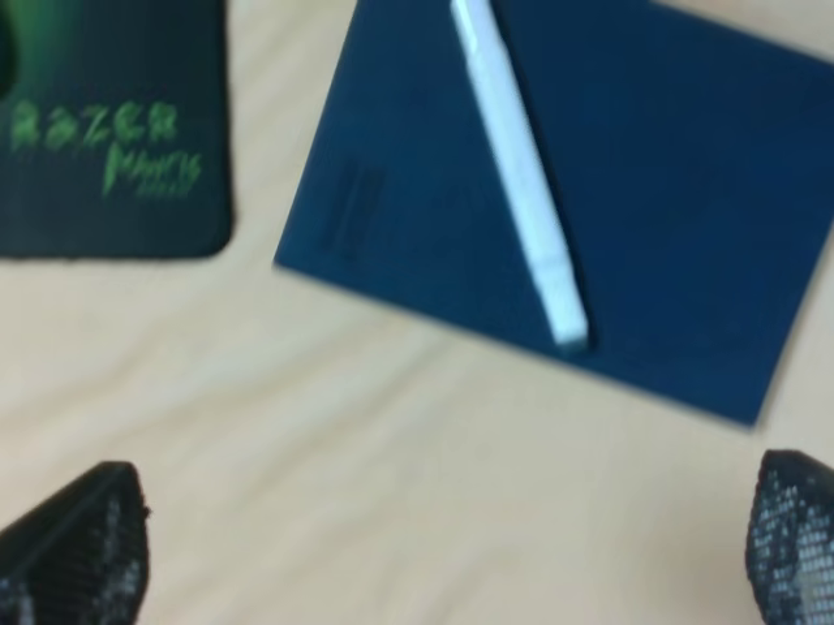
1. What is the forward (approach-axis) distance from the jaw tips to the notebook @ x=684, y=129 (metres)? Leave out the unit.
0.234
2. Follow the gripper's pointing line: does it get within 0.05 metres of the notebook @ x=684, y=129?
No.
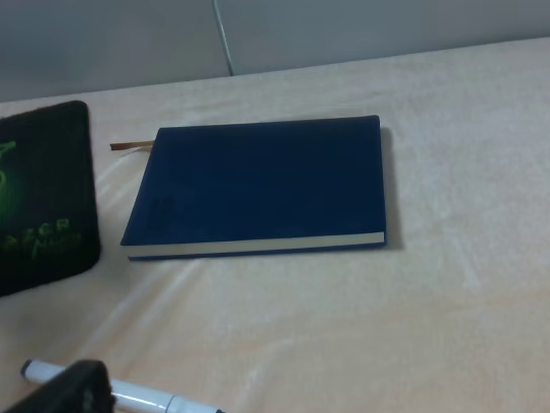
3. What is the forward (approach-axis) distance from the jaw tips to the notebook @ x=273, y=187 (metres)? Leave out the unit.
0.402
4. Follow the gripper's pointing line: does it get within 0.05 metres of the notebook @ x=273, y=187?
No.
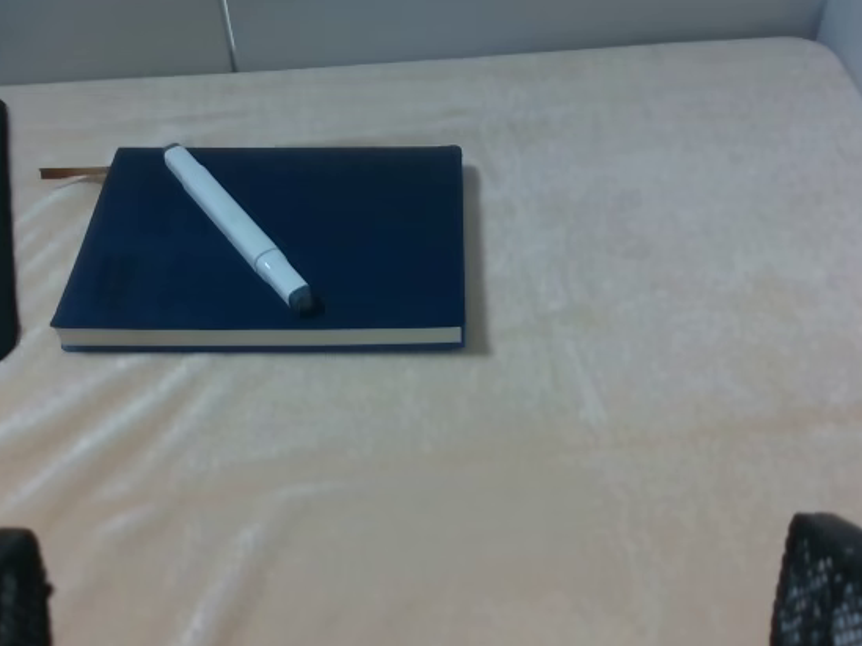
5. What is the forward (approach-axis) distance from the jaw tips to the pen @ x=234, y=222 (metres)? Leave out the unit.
0.412
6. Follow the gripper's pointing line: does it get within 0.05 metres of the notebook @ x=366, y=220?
No.
